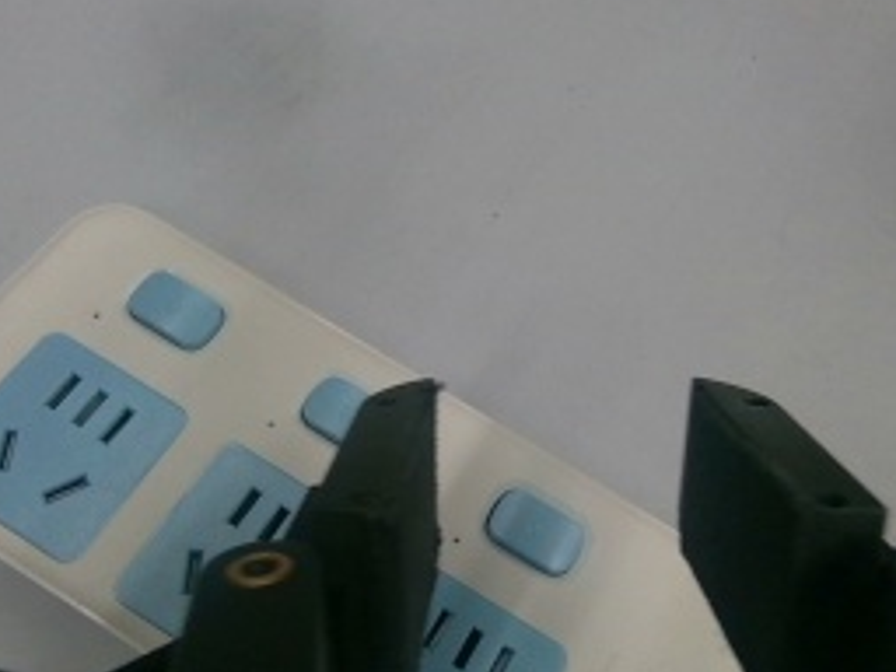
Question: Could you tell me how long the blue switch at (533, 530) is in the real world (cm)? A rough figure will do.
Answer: Around 2 centimetres.

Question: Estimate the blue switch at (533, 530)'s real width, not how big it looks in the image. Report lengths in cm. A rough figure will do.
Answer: Around 1 centimetre.

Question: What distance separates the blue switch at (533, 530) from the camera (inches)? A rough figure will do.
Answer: Around 6 inches.

